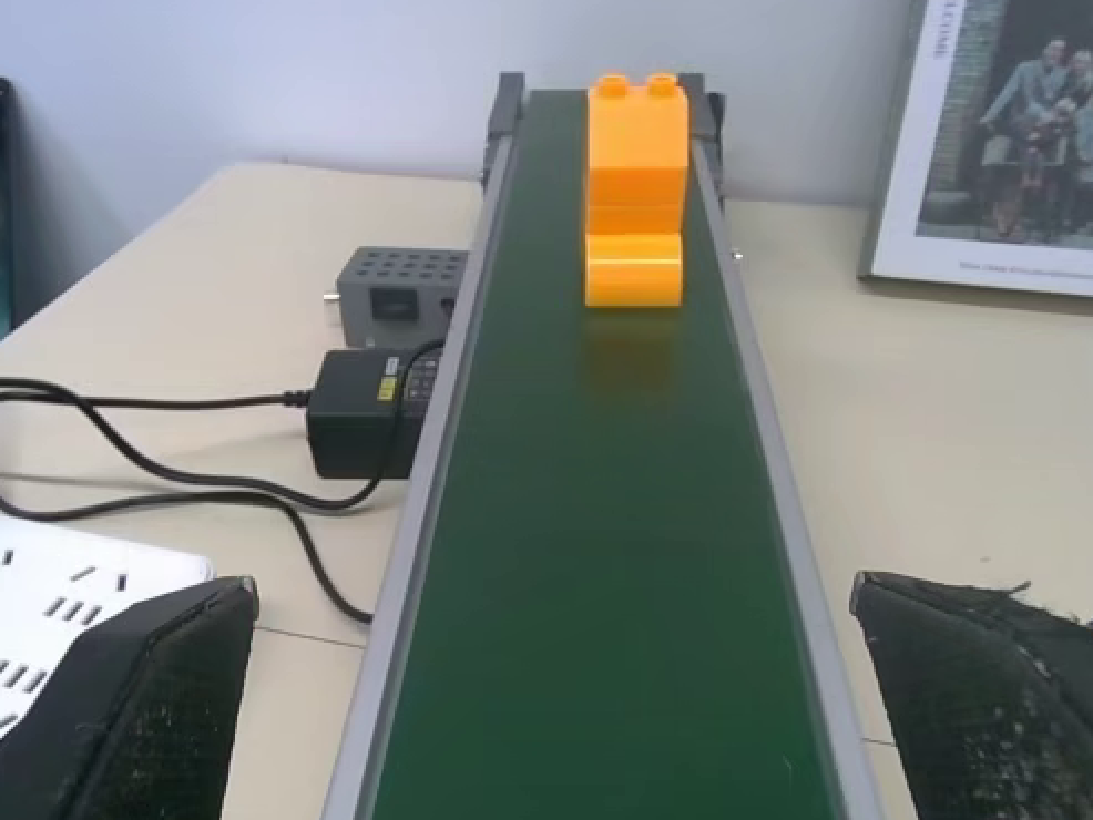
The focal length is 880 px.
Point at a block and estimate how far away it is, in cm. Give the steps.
Pixel: (637, 189)
Endpoints: (637, 83), (637, 306)
Apparent size = 306 − 83 = 223 px
Real size ≈ 7.6 cm
Depth = focal length × real size / apparent size = 880 × 7.6 / 223 = 30.0 cm
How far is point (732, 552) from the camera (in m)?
0.20
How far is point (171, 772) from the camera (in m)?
0.08
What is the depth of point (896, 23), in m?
0.53
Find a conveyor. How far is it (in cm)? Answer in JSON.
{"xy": [628, 657], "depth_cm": 18.3}
